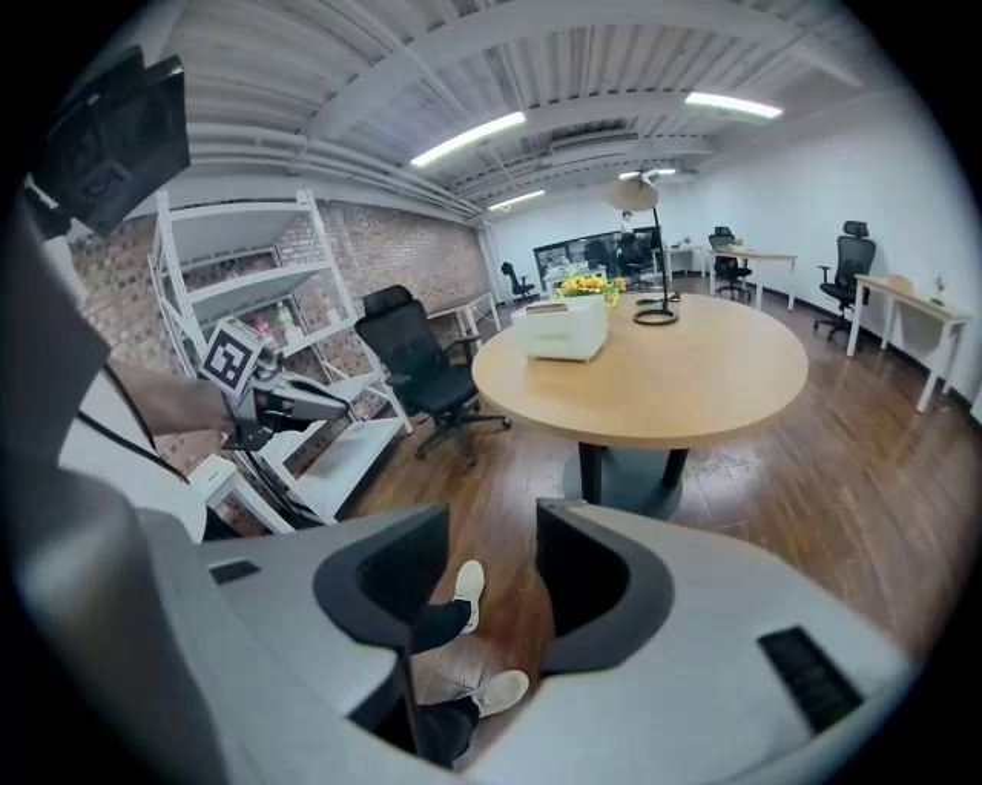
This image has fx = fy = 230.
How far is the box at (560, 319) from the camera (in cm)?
50.5
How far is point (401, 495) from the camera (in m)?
1.197
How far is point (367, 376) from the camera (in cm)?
148.2
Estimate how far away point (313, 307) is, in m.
1.498
